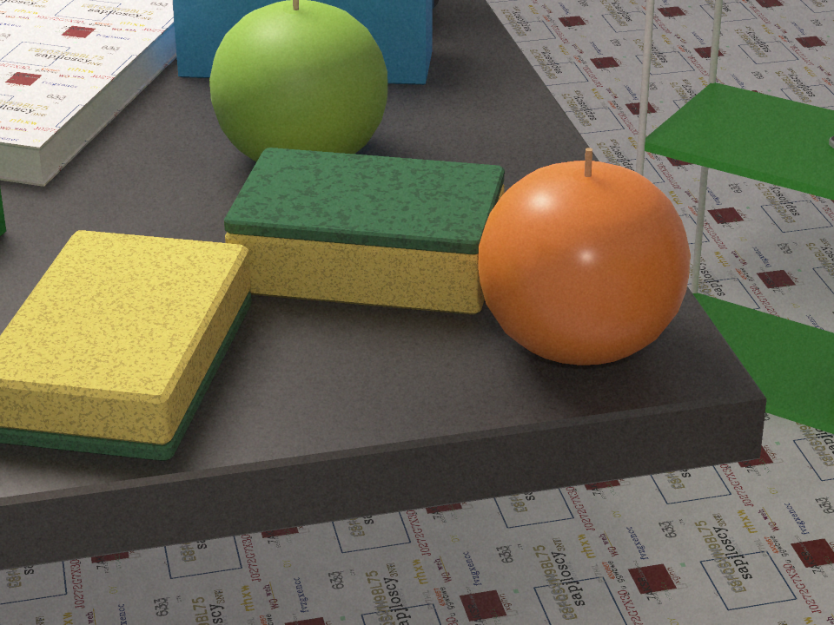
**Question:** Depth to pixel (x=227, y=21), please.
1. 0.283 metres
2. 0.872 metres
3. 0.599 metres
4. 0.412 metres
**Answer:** 2

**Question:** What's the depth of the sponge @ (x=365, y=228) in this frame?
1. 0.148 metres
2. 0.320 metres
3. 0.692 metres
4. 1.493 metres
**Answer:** 3

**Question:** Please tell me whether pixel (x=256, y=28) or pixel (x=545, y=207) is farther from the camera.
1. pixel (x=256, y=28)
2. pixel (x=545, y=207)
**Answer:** 1

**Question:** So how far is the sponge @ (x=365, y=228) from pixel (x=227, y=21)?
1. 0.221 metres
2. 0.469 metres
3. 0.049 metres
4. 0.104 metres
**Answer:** 1

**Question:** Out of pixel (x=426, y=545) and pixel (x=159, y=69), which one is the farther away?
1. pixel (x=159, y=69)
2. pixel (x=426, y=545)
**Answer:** 2

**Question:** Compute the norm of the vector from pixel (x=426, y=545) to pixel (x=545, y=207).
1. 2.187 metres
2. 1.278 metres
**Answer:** 2

